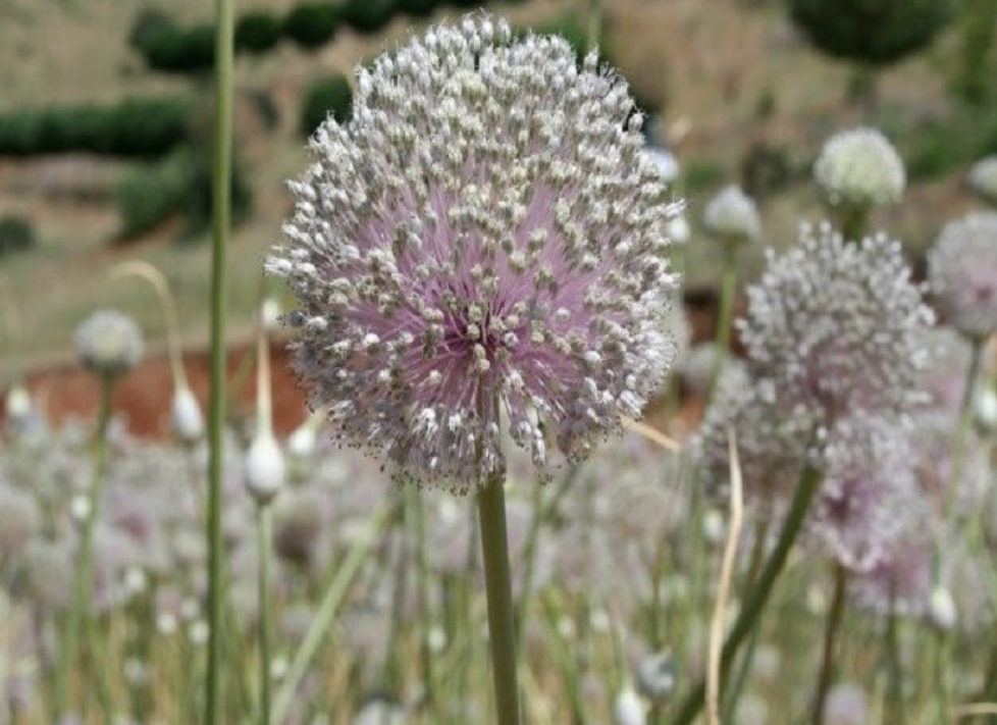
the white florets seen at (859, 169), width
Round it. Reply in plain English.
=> The white florets seen at (859, 169) is roughly 4 centimeters across.
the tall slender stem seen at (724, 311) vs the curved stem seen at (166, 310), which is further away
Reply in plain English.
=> From the camera's viewpoint, the farther of the tall slender stem seen at (724, 311) and the curved stem seen at (166, 310) is the tall slender stem.
